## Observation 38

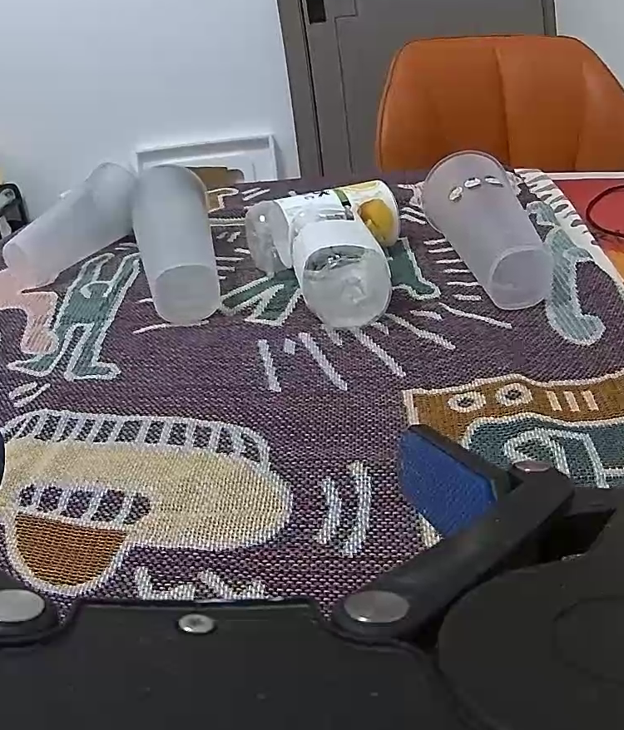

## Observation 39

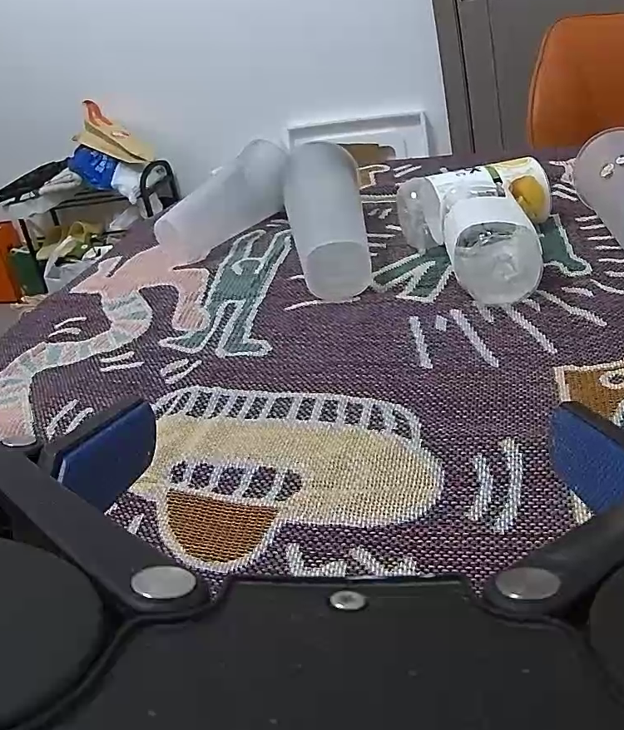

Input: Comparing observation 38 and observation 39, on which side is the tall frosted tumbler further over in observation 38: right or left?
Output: Left
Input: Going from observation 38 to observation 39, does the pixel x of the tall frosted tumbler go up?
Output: Yes
